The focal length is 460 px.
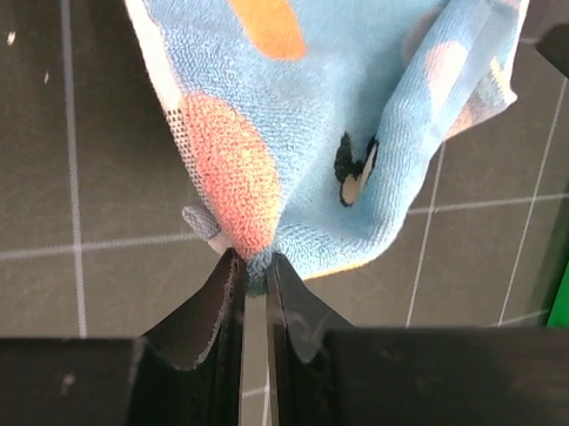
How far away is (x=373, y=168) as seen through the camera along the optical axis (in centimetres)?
21.9

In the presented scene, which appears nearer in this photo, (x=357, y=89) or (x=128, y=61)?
(x=128, y=61)

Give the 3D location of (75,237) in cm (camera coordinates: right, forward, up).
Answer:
(-9.3, 20.3, -1.1)

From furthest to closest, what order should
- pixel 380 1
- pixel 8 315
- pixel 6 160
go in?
pixel 380 1
pixel 8 315
pixel 6 160

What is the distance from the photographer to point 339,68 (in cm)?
21.8

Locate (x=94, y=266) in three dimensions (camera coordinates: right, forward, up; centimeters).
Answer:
(-8.8, 21.1, -2.5)

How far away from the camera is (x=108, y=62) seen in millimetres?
185

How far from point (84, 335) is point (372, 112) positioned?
0.584ft

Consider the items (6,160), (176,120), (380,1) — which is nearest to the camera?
(176,120)

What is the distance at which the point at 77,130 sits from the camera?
0.188m

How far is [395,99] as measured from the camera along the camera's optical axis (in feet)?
0.744

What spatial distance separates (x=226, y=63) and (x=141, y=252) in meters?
0.100

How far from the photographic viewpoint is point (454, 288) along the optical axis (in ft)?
1.125

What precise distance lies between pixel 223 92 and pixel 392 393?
155 mm

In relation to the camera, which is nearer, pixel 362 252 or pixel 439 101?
pixel 362 252

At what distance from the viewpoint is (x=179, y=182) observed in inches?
8.54

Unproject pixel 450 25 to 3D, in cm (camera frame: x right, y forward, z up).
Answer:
(8.6, 23.9, 9.7)

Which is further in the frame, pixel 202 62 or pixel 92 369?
pixel 202 62

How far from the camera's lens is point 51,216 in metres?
0.194

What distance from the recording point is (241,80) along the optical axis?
0.591 ft

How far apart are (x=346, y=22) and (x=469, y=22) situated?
0.073 m

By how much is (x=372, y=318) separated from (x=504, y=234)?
0.124 metres

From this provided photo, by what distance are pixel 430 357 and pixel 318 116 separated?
7.10 inches
